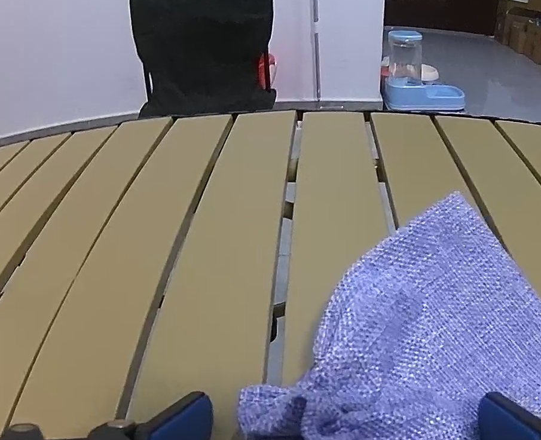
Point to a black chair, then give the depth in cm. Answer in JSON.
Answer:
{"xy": [206, 52], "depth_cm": 104.5}

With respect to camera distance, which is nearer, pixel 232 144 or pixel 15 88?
pixel 232 144

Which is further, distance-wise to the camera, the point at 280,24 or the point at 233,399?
the point at 280,24

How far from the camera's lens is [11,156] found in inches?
16.31

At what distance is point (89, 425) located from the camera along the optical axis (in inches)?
6.02

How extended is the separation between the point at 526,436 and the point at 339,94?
1.564 m

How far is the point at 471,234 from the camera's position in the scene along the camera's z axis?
18.2cm

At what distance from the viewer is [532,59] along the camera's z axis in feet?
8.783

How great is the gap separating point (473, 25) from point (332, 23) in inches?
99.94

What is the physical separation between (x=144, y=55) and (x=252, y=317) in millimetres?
1034

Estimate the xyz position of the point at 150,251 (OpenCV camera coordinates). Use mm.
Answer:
(-67, 16, 243)

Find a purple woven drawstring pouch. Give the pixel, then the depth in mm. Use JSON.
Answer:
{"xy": [427, 345], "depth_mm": 148}

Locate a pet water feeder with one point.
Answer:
(409, 76)

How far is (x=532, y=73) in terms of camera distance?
241.5cm

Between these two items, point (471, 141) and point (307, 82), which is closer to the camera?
point (471, 141)

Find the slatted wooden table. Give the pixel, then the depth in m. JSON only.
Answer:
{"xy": [110, 262], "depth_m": 0.240}

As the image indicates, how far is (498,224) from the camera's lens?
0.236 metres

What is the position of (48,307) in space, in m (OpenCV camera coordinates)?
(-0.121, 0.041, 0.216)

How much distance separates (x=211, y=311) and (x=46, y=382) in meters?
0.084

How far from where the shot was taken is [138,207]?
28.6cm

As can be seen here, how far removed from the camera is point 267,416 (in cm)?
12.1
